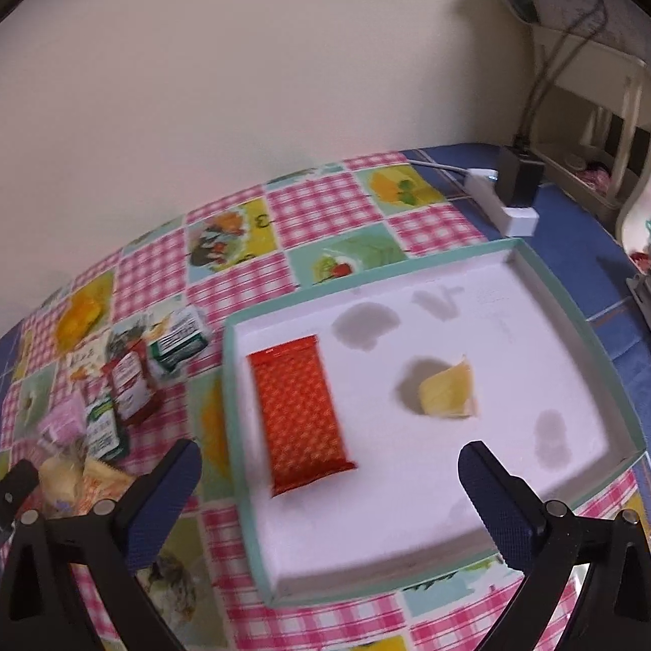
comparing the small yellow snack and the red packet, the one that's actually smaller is the small yellow snack.
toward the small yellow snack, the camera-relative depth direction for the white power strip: closer
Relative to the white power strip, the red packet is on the left in the image.
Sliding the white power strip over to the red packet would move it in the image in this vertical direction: down.
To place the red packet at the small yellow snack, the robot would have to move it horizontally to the right in the image.
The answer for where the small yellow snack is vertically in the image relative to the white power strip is down.
